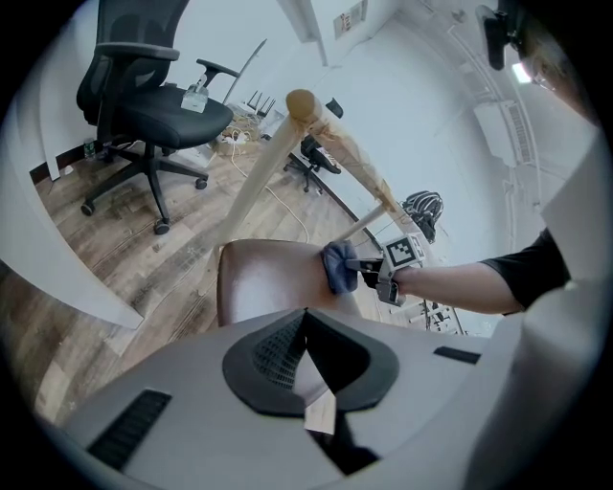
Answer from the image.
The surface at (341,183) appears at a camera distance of 226 cm.
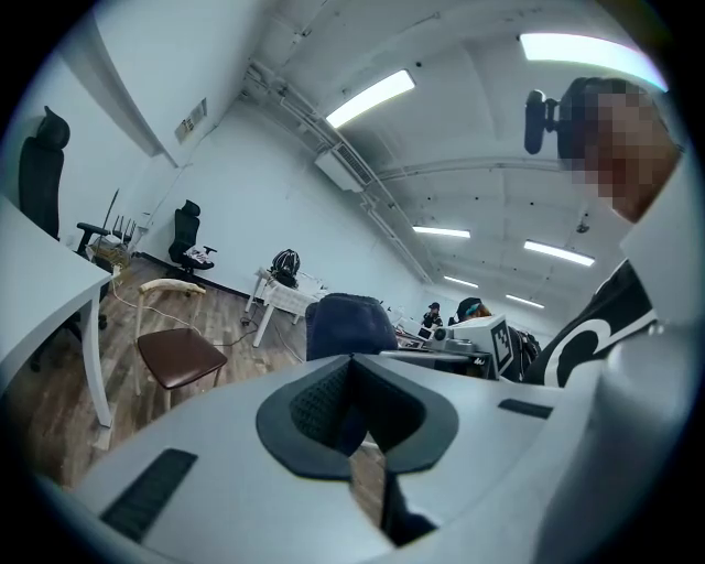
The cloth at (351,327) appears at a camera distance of 15 cm.
